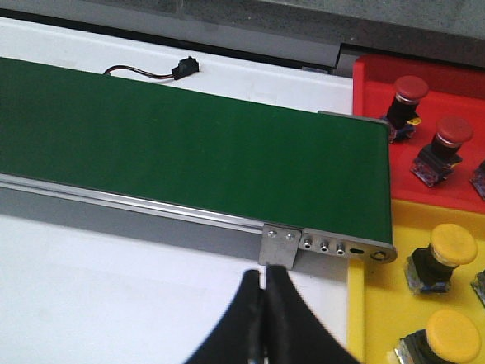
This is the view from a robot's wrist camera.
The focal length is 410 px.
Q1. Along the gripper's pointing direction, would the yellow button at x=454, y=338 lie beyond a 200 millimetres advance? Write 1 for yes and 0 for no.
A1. 0

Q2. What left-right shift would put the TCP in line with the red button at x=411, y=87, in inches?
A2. right: 6.4 inches

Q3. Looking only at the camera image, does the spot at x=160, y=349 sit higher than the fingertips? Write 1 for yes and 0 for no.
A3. 0

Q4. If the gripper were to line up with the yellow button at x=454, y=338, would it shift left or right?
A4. right

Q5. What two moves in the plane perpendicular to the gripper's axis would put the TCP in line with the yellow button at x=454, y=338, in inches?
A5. right: 5.1 inches and down: 5.0 inches

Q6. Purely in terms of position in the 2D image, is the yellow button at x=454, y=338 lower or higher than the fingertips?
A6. lower

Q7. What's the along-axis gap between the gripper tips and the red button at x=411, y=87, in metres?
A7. about 0.375 metres

